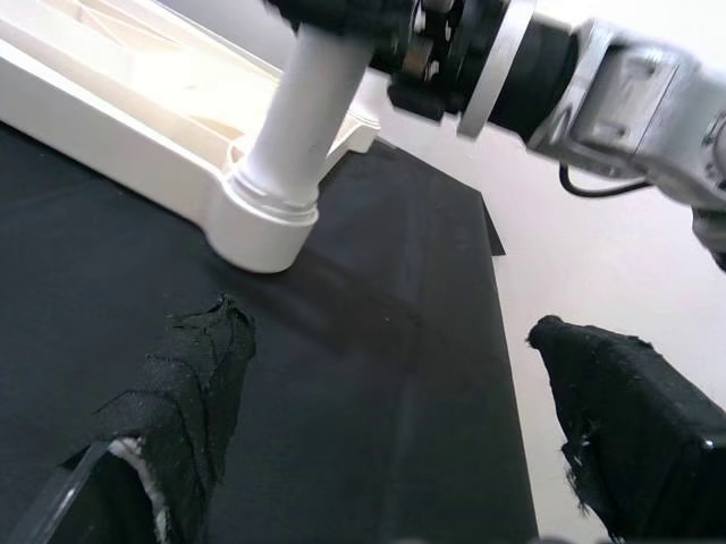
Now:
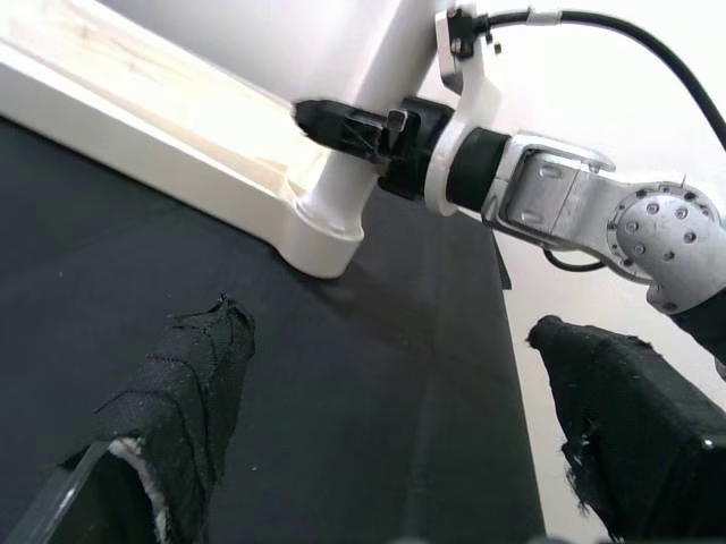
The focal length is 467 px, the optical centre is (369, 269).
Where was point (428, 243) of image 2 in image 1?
[411, 211]
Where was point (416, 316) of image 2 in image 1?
[398, 291]
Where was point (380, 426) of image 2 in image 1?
[357, 416]
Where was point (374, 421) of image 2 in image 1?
[350, 410]
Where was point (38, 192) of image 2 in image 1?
out of view
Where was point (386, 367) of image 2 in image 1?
[364, 349]
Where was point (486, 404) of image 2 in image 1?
[472, 385]
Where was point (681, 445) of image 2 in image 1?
on the gripper
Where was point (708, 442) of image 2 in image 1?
on the gripper
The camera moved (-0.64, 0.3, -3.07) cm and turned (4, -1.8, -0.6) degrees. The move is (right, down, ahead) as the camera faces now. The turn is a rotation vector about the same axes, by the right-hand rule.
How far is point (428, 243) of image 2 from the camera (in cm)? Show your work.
Same point in image 1: (411, 211)
Lens distortion: small
With the camera's turn undone = (411, 211) rotated by (-4, 1.8, 0.6) degrees = (426, 244)
Disparity in x = 426 − 428 = -2 px, too small to triangulate
Estimated depth ≈ 53.0 cm
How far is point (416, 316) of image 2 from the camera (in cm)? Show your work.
Same point in image 1: (398, 291)
Lens distortion: small
With the camera's turn undone = (398, 291) rotated by (-4, 1.8, 0.6) degrees = (413, 324)
Disparity in y = 324 − 316 = 8 px, too small to triangulate
Estimated depth ≈ 38.2 cm
